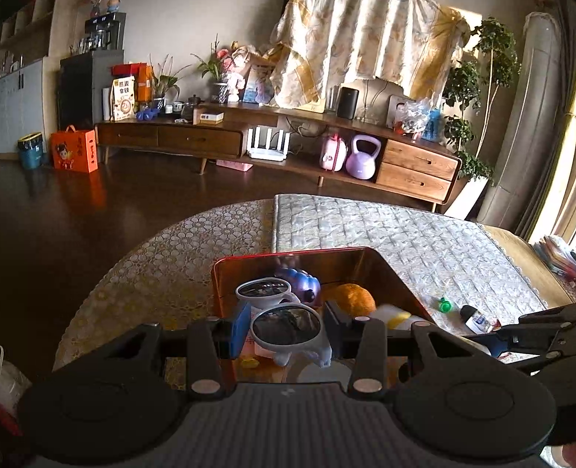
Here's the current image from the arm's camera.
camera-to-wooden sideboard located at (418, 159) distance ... 1.49 meters
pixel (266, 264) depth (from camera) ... 0.27 meters
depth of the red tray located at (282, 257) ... 0.28 meters
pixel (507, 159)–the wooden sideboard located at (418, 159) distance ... 0.72 meters
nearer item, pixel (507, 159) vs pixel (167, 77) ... pixel (507, 159)
